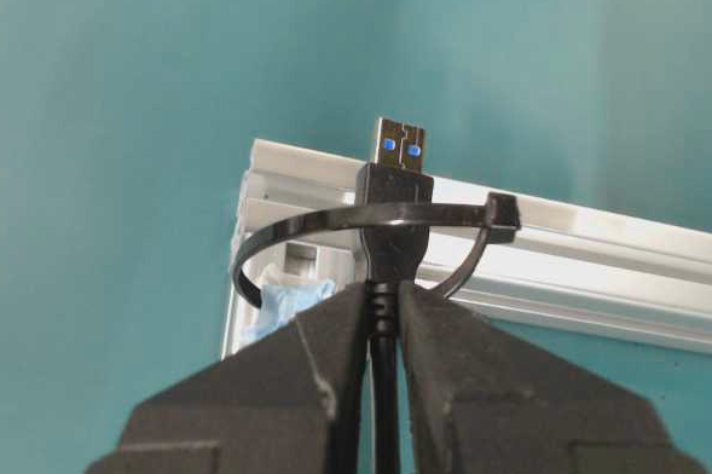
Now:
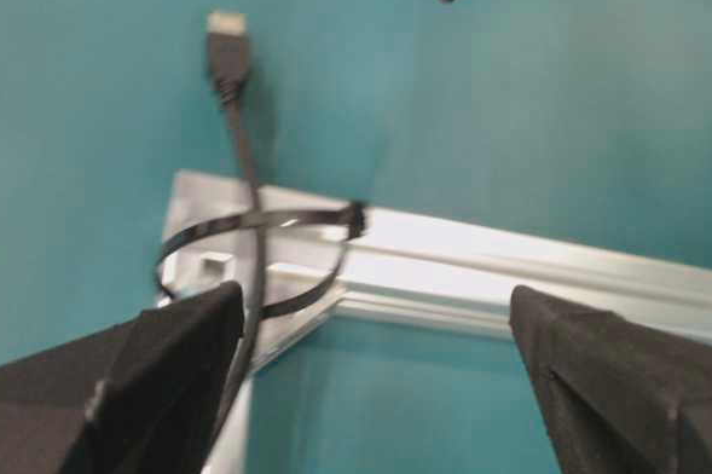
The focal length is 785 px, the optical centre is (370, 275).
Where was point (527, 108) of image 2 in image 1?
[654, 68]
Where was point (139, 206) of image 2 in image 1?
[210, 178]
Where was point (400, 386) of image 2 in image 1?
hidden
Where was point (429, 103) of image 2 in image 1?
[542, 60]
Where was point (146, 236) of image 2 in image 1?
[218, 215]
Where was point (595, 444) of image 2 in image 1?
on the gripper
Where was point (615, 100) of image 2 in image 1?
out of view
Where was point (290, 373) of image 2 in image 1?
hidden
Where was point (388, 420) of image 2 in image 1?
hidden
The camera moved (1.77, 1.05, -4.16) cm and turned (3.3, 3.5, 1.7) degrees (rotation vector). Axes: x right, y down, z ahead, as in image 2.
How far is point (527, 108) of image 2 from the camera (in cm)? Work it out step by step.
Same point in image 1: (654, 68)
Lens distortion: small
Without the rotation = (654, 68) rotated by (-3.3, -3.5, -1.7) degrees = (592, 112)
Disparity in x = 592 − 527 = 65 px
Pixels from centre = 592 − 370 = 222 px
Depth = (focal length × move right − pixels from centre × move ahead) / disparity = (785 × 1.77 − 222 × (-4.16)) / 65 = (1389.45 − (-923.52)) / 65 = 2312.97 / 65 = 35.6 cm
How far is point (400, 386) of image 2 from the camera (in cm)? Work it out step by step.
Same point in image 1: hidden, so can't triangulate
Depth by eye ≈ 27.2 cm
